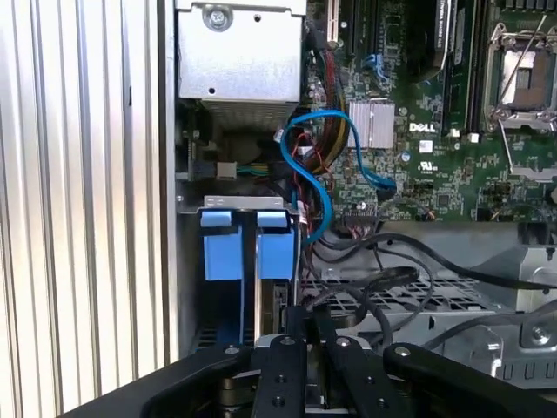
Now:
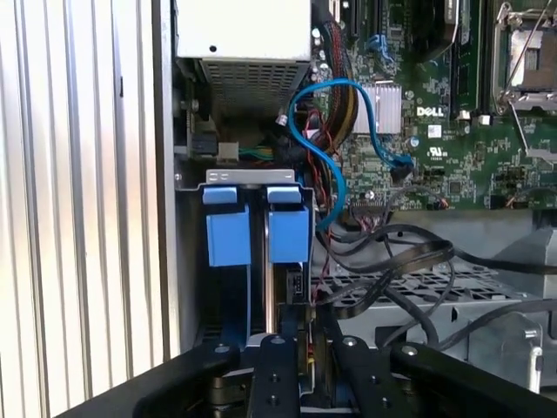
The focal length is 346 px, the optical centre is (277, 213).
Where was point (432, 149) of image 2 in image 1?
[422, 163]
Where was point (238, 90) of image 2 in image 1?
[236, 116]
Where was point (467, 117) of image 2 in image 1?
[457, 135]
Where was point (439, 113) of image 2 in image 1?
[431, 129]
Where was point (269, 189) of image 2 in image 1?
[259, 214]
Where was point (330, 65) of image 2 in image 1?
[325, 88]
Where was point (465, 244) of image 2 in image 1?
[451, 253]
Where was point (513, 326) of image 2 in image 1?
[480, 338]
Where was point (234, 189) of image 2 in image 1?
[229, 213]
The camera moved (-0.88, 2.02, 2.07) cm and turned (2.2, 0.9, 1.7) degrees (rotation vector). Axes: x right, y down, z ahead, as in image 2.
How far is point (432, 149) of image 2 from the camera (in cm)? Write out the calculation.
In image 1: (422, 163)
Lens distortion: small
With the camera's turn undone = (422, 163) rotated by (-2.2, -0.9, -1.7) degrees = (414, 173)
Disparity in y = 173 - 149 = 24 px
Pixels from centre = 173 - 213 = -40 px
Depth = (focal length * move down - pixels from centre * move ahead) / disparity = (346 * 2.02 - (-40) * 2.07) / 24 = (698.92 - (-82.8)) / 24 = 781.72 / 24 = 32.6 cm
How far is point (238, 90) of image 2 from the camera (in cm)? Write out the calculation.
In image 1: (236, 116)
Lens distortion: small
With the camera's turn undone = (236, 116) rotated by (-2.2, -0.9, -1.7) degrees = (228, 131)
Disparity in y = 131 - 90 = 41 px
Pixels from centre = 131 - 213 = -82 px
Depth = (focal length * move down - pixels from centre * move ahead) / disparity = (346 * 2.02 - (-82) * 2.07) / 41 = (698.92 - (-169.74)) / 41 = 868.66 / 41 = 21.2 cm
